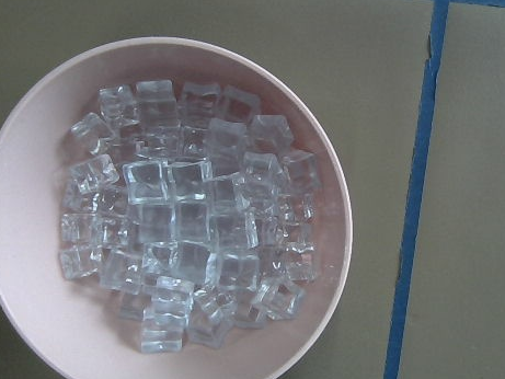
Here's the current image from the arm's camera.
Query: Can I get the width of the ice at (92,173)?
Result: About 19 millimetres
